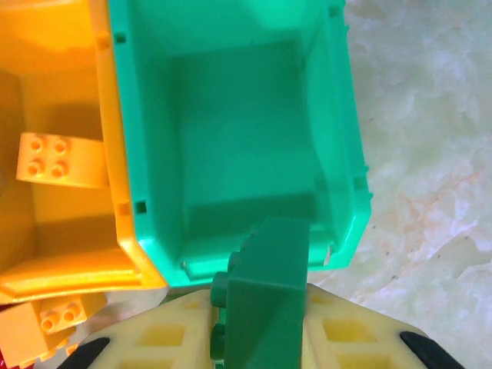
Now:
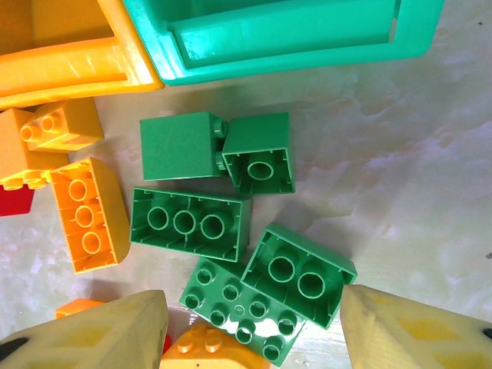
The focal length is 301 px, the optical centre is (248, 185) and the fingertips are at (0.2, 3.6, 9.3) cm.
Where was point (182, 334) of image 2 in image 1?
out of view
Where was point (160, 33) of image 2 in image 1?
[174, 269]
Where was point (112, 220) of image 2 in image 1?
out of view
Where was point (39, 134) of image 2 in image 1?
[58, 321]
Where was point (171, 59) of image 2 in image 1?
[179, 278]
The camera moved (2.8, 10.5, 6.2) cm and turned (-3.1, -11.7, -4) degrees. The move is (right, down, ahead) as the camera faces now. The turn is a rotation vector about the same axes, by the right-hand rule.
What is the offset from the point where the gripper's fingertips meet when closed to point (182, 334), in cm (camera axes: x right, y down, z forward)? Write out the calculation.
Same point in image 1: out of view, so can't triangulate
Depth by eye: about 17.7 cm
Right of the camera = (x - centre x) * depth / focal length = (182 - 248) * 17.7 / 301 = -3.9 cm
Down from the camera = (y - centre y) * depth / focal length = (334 - 185) * 17.7 / 301 = 8.8 cm
From the fingertips = (right, down, depth) - fingertips = (-3.9, 8.8, 17.7) - (0.2, 3.6, 9.3) = (-4.1, 5.2, 8.4) cm
Between the fingers? no
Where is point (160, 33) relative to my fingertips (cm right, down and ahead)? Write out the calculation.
Same point in image 1: (174, 269)
Lens distortion: small
With the camera's turn undone = (174, 269) rotated by (3.1, 11.7, 4) degrees = (233, 246)
Parallax in y = 246 - 33 = 213 px
Pixels from centre = 246 - 185 = 61 px
Depth = (focal length * move down - pixels from centre * move ahead) / parallax = (301 * 10.5 - 61 * 6.2) / 213 = (3160.5 - 378.2) / 213 = 2782.3 / 213 = 13.1 cm
Right of the camera = (x - centre x) * depth / focal length = (160 - 248) * 13.1 / 301 = -3.8 cm
Down from the camera = (y - centre y) * depth / focal length = (33 - 185) * 13.1 / 301 = -6.6 cm
From the fingertips = (right, down, depth) - fingertips = (-3.8, -6.6, 13.1) - (0.2, 3.6, 9.3) = (-4.0, -10.2, 3.8) cm
Between the fingers? no
